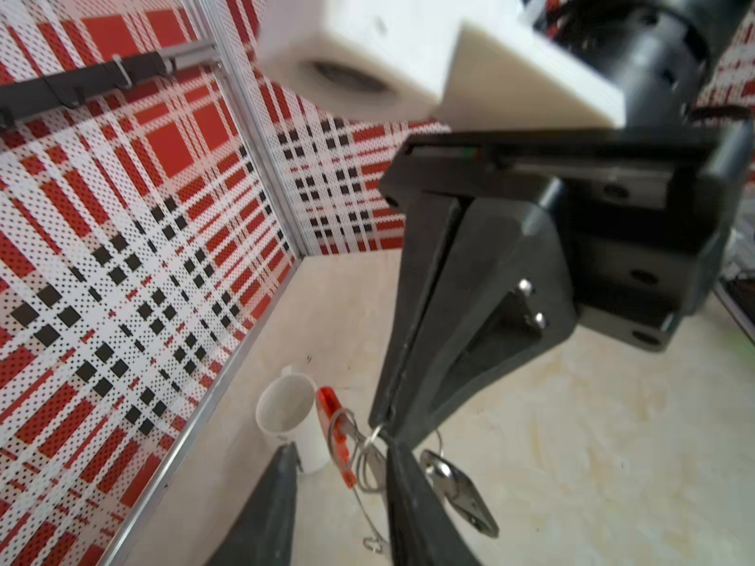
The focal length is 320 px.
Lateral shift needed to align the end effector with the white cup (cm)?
left by 4.6
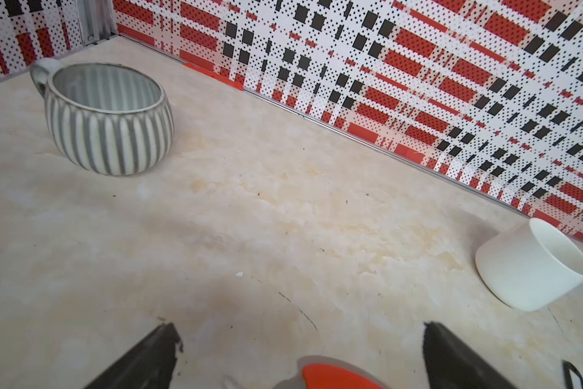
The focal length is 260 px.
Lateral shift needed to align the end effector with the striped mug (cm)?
left by 16.5
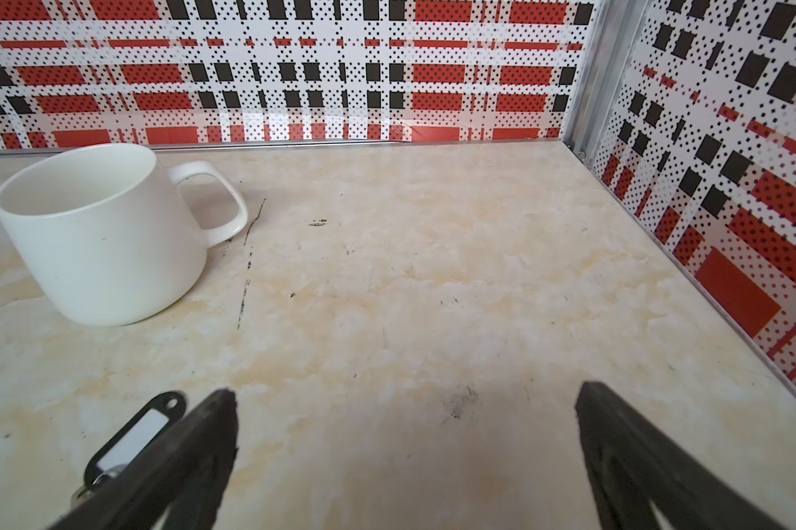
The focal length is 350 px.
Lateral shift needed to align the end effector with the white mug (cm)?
left by 16.9
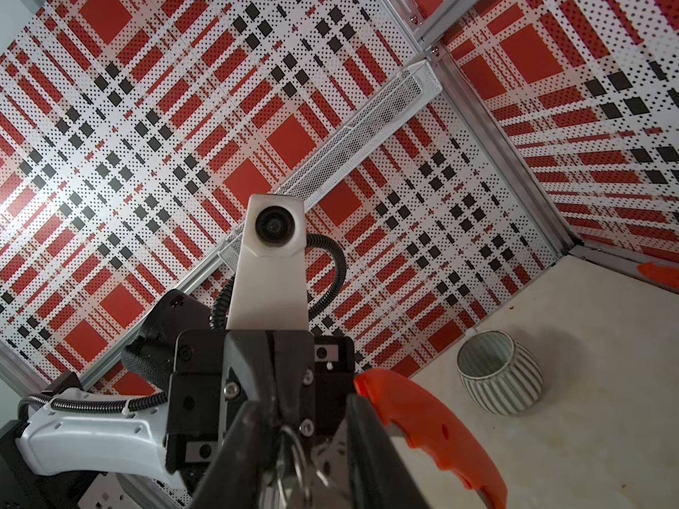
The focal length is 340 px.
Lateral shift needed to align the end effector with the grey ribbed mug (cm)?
right by 26.2
